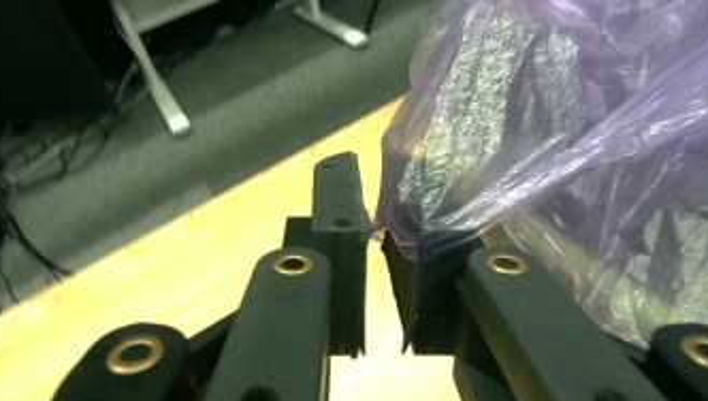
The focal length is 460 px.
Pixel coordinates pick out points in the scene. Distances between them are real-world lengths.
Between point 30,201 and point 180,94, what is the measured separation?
646 millimetres

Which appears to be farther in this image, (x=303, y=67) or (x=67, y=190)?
(x=303, y=67)

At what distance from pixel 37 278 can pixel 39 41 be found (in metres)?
0.713

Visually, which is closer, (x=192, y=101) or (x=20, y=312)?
(x=20, y=312)

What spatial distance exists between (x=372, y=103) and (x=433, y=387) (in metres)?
1.395

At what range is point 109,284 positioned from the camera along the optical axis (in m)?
0.353

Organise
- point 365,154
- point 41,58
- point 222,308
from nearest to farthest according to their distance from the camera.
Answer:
1. point 222,308
2. point 365,154
3. point 41,58

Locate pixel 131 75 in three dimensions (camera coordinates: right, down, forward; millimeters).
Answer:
(-896, -501, 1805)

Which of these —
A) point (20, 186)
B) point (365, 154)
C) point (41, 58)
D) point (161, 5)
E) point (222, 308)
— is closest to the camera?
point (222, 308)

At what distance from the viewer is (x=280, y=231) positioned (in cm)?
36.9

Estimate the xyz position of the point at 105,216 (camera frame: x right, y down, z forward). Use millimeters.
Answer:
(-754, 49, 1370)

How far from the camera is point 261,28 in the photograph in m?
2.085

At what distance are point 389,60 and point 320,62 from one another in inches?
10.68

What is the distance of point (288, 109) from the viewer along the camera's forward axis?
162.8 centimetres

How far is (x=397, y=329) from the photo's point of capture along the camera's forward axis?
0.299 m

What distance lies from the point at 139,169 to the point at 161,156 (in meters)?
0.081

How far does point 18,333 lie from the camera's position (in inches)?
13.06

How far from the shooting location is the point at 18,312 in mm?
345

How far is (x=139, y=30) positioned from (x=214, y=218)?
5.173 feet

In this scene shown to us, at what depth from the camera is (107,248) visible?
1280mm

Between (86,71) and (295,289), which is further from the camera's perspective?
(86,71)

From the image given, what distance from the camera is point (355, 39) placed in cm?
184.0

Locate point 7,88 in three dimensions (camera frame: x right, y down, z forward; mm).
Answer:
(-1166, -376, 1488)
